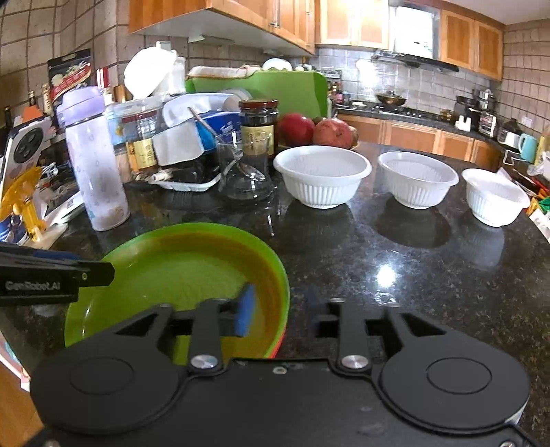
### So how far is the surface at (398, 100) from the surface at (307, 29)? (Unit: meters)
Roughly 1.2 m in a straight line.

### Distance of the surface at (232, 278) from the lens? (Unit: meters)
The depth is 0.2 m.

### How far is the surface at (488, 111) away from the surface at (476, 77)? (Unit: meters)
0.5 m

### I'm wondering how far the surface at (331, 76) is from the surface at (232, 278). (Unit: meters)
Roughly 2.9 m.

